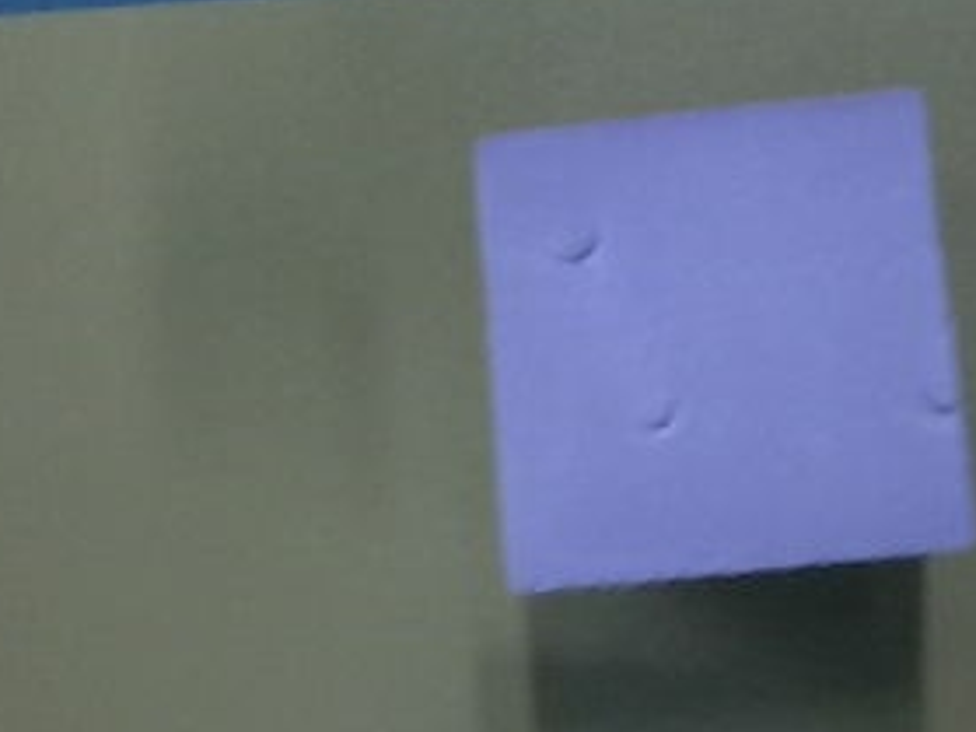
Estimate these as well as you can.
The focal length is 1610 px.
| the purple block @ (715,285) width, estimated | 0.060 meters |
